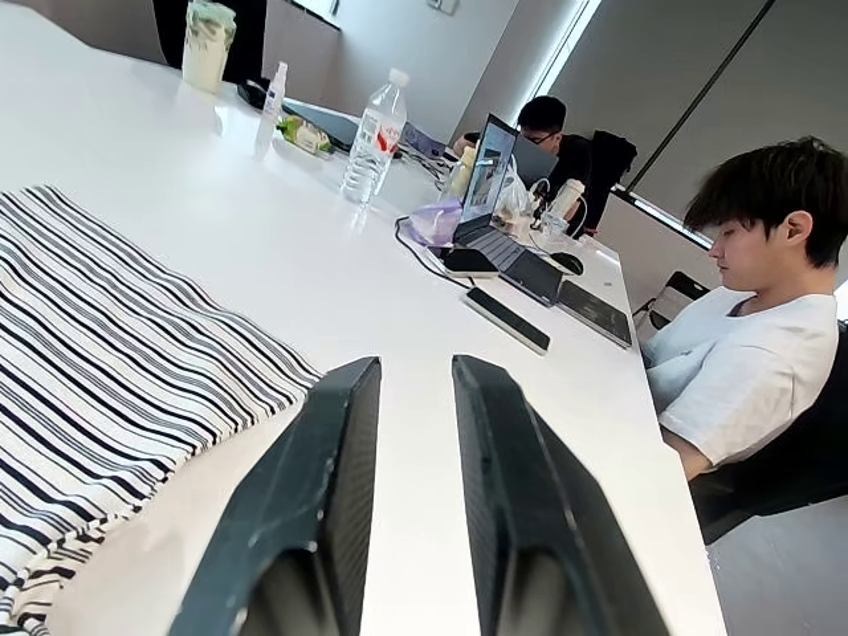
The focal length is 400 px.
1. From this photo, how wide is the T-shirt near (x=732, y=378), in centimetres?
32.1 cm
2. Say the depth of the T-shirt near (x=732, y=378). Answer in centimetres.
61.1 cm
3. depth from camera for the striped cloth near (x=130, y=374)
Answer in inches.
10.1 in
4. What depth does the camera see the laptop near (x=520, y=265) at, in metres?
0.830 m
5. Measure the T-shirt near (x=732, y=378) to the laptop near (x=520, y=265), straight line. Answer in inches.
16.0 in
